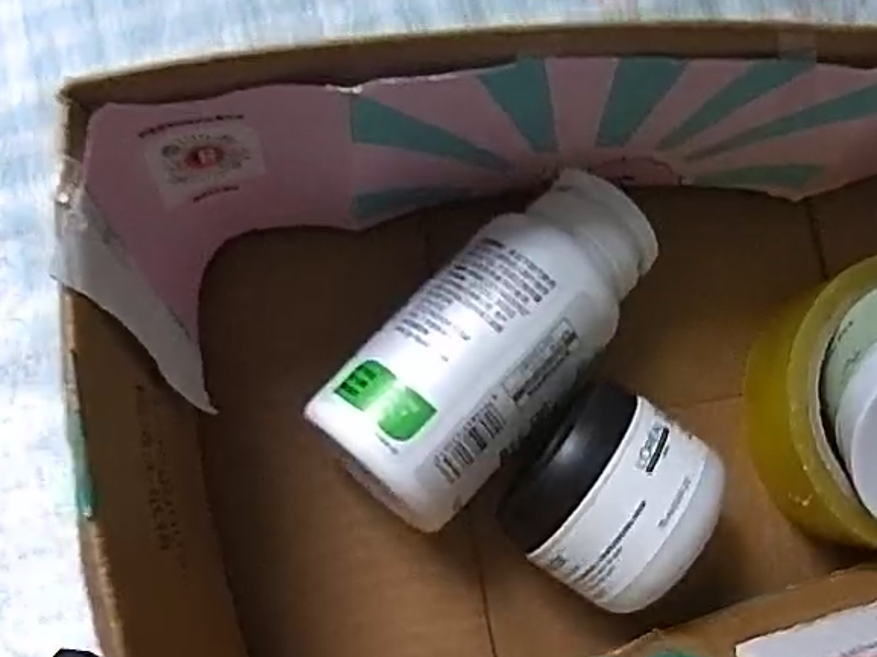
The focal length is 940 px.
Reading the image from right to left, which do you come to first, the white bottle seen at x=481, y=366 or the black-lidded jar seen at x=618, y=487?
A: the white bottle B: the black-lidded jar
B

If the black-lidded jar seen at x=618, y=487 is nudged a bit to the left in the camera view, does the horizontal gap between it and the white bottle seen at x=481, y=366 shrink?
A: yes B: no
A

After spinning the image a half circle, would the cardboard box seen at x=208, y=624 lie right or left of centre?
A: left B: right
B

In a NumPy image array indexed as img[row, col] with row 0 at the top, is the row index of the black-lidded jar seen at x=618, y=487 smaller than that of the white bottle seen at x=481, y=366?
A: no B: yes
A

